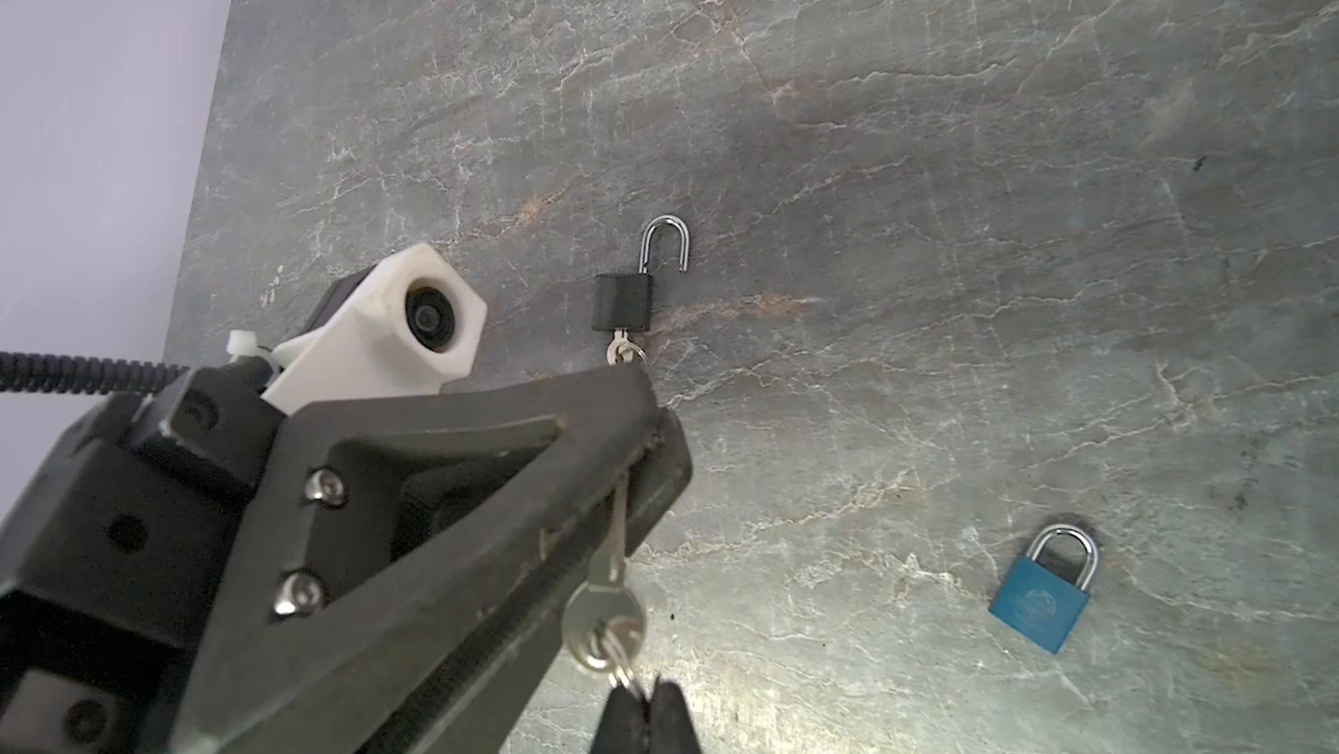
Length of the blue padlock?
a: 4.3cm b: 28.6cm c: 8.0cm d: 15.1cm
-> a
